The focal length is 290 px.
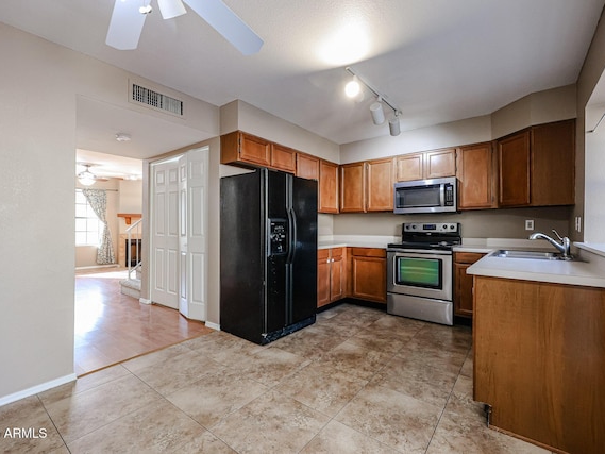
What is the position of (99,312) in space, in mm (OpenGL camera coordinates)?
(-2716, -1142, -3930)

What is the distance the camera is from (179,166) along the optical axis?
386 centimetres

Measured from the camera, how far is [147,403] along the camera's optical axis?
1.91m

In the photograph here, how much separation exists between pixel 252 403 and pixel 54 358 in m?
1.53

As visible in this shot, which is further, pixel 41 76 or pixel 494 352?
pixel 41 76

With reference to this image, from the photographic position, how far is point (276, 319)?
295 cm

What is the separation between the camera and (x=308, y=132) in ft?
13.3

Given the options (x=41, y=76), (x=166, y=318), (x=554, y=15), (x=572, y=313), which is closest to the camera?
(x=572, y=313)

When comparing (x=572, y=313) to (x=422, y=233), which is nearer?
(x=572, y=313)

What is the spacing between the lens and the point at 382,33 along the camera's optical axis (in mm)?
1988

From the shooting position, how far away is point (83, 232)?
25.5 ft

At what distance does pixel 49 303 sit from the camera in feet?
7.07

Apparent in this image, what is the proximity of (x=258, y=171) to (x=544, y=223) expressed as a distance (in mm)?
3208

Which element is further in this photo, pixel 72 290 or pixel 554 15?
pixel 72 290

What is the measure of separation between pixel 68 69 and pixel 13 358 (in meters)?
2.10

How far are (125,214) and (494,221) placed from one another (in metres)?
8.47

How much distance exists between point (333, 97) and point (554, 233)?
276 cm

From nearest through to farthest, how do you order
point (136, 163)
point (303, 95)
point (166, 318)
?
point (303, 95)
point (166, 318)
point (136, 163)

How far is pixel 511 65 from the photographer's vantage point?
2355mm

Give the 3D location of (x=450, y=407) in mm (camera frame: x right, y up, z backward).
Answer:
(956, -1166, -1822)

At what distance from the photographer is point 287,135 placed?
3703 mm

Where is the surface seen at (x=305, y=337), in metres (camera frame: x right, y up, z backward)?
(0.04, -1.17, -3.03)

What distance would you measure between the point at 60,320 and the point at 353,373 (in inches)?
89.2
